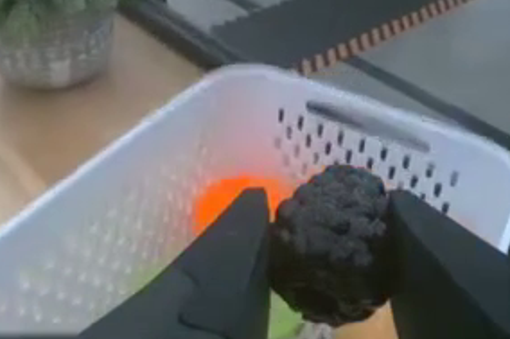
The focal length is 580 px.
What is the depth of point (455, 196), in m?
0.260
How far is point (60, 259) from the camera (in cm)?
22.2
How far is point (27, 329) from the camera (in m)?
0.213
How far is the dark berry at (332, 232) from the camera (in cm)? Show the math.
Physical span ≈ 2.8 cm
Opposite edges: (332, 165), (332, 325)
Span in the image = 325 - 165 = 160 px
Depth = focal length · physical span / span in the image = 580 · 2.8 / 160 = 10.2 cm
